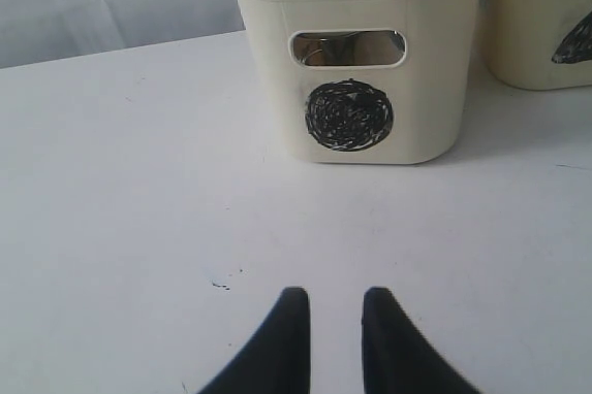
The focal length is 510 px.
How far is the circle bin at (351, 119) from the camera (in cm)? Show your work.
True size ≈ 15.9 cm
Edges: (256, 63), (468, 63)
Apparent size = 468 − 256 = 212 px
Depth = focal length × true size / apparent size = 510 × 15.9 / 212 = 38.2 cm
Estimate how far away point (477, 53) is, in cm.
60.5
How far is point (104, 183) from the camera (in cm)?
46.7
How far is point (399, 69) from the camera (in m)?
0.361
